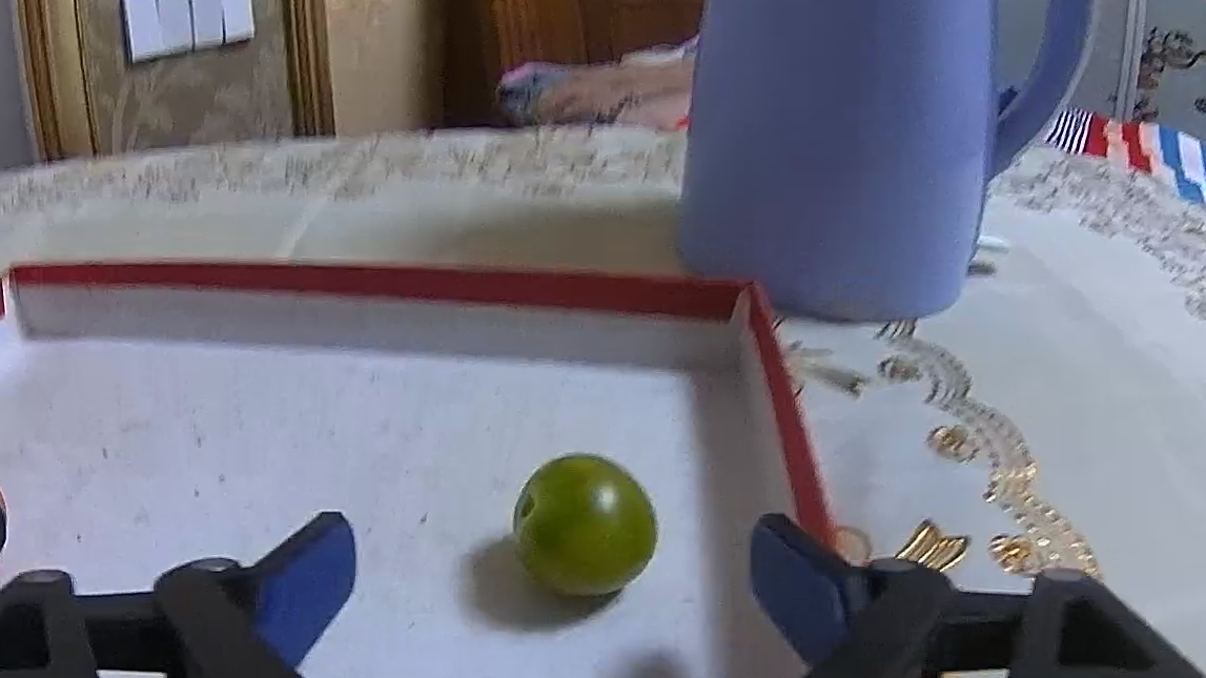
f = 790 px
(1) From the camera's view, to catch the green tomato seen at <583, 529> before it topples sideways into the lilac kettle seen at <851, 135>, put the support on its left or right side?
Solution: right
(2) Is the green tomato seen at <583, 529> the wrong answer to 'which is more to the left in this image, the green tomato seen at <583, 529> or the lilac kettle seen at <851, 135>?'
Solution: no
(3) Cutting a taut straight cable from the camera to each object, which object, the green tomato seen at <583, 529> or the lilac kettle seen at <851, 135>, gets the shorter cable?
Solution: the green tomato
(4) Which would need a bigger patch of clear table to be put down, the green tomato seen at <583, 529> or the lilac kettle seen at <851, 135>?
Solution: the lilac kettle
(5) Is it a mistake to think the lilac kettle seen at <851, 135> is larger in real life than the green tomato seen at <583, 529>?
Solution: no
